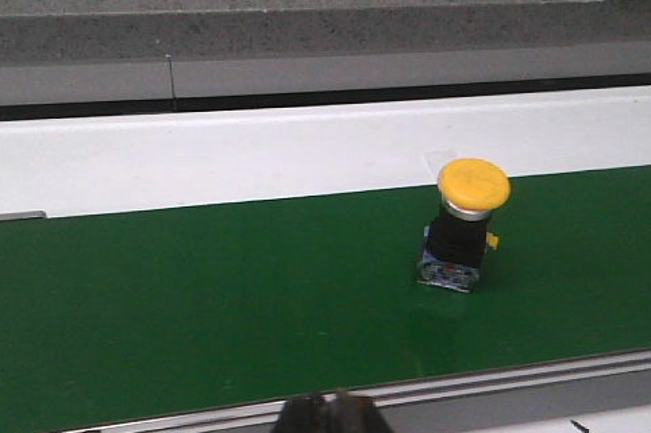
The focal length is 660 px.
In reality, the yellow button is 3.6 cm wide.
